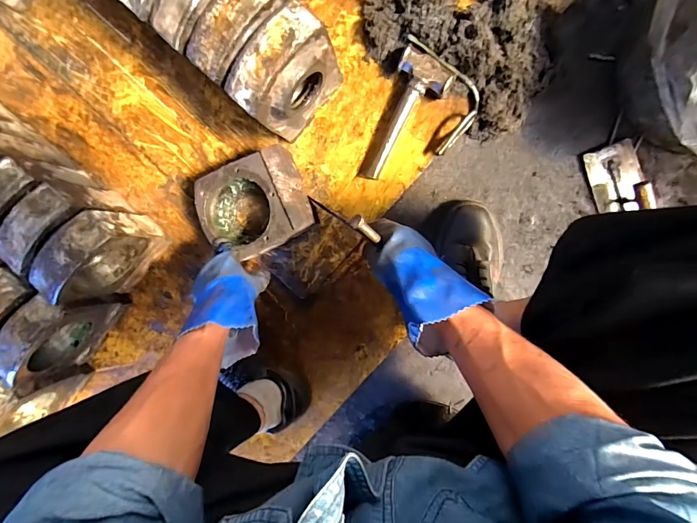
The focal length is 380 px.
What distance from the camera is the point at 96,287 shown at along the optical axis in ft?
2.326

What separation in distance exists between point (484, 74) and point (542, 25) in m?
0.114

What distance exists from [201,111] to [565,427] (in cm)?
77.3

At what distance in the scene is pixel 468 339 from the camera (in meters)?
0.382

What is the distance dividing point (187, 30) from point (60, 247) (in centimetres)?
38.8

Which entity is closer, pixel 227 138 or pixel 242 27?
pixel 242 27

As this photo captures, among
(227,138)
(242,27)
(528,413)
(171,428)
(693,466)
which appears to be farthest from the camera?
(227,138)

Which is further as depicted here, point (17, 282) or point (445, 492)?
point (17, 282)

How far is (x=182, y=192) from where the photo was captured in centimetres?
77.0

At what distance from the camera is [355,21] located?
68.4 centimetres

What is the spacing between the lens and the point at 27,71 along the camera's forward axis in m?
0.783

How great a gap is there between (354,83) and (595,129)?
0.429 metres

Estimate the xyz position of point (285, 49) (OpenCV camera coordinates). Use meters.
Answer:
(-0.086, -0.291, 0.520)

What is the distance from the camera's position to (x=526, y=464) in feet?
0.947

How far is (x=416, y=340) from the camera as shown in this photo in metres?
0.420

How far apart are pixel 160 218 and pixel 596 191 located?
32.55 inches

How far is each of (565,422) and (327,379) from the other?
1.726 feet

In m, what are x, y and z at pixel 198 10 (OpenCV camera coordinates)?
(-0.212, -0.356, 0.537)

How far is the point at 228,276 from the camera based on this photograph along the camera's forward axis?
0.570m

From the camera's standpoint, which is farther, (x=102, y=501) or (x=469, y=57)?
(x=469, y=57)

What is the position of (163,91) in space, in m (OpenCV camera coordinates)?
(-0.367, -0.336, 0.750)

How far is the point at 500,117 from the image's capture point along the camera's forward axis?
2.088 ft

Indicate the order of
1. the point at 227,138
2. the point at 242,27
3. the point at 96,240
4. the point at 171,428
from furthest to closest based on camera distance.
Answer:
the point at 227,138, the point at 96,240, the point at 242,27, the point at 171,428
